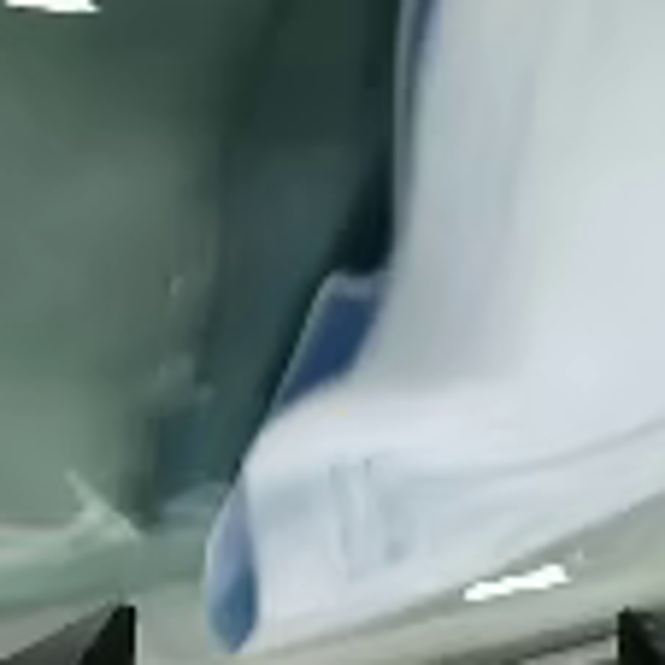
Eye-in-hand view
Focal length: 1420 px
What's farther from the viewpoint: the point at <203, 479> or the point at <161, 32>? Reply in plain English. My answer is the point at <203, 479>.
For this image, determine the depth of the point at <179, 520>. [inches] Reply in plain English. The point at <179, 520> sits about 7.7 in away.
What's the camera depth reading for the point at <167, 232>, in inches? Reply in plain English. I'd say 5.9 in.
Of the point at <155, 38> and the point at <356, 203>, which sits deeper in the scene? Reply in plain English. Probably the point at <356, 203>.
